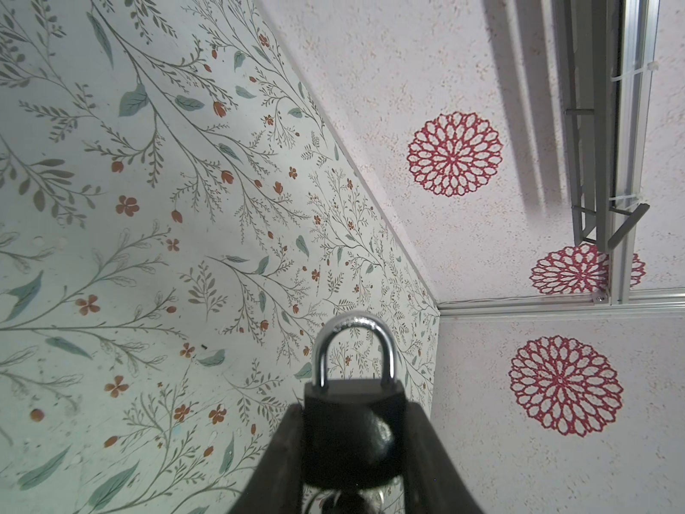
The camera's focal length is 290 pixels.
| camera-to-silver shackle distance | 9 cm |
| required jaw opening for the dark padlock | 3 cm |
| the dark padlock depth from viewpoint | 9 cm |
